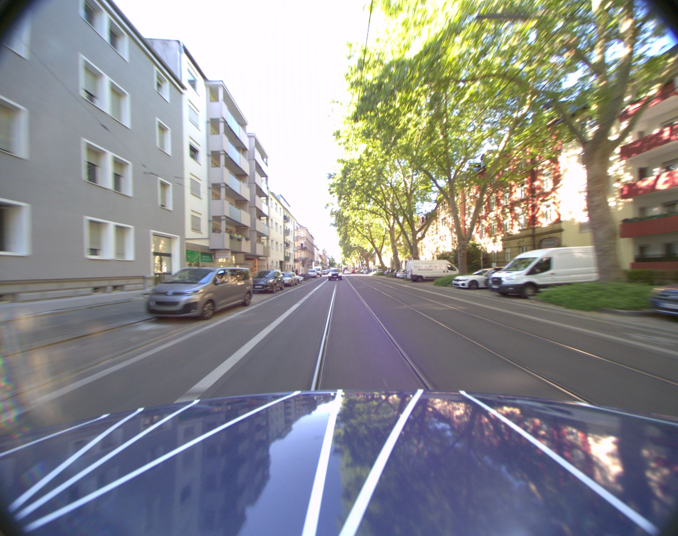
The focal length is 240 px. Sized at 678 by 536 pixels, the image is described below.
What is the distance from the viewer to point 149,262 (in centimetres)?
1357

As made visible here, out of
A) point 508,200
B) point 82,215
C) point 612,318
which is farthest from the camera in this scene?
point 508,200

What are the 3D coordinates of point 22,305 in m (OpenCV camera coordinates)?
(-10.97, 1.20, 8.22)

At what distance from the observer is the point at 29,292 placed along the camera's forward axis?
8396 mm

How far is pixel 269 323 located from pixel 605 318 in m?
10.7

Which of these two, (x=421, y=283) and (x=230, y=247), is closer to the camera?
(x=230, y=247)

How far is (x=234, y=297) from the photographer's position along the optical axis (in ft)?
33.4

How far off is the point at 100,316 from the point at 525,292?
17937 millimetres

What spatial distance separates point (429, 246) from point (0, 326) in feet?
193

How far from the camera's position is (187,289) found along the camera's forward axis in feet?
26.5

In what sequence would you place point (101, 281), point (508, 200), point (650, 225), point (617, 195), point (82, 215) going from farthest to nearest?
point (508, 200)
point (617, 195)
point (650, 225)
point (101, 281)
point (82, 215)

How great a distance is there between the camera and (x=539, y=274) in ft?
36.9

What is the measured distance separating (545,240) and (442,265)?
10548mm

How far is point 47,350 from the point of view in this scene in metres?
5.40

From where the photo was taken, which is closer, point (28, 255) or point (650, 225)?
point (28, 255)

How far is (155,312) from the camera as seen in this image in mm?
7463

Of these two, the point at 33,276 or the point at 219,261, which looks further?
the point at 219,261

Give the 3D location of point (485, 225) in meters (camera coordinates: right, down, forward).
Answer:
(21.54, -6.68, 35.41)

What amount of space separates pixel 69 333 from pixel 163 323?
2.17 meters

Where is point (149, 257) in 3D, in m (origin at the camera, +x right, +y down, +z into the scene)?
(-10.86, -0.74, 13.54)

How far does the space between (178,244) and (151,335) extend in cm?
1131

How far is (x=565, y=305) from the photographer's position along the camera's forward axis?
8926mm

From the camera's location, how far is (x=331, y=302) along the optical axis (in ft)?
40.0
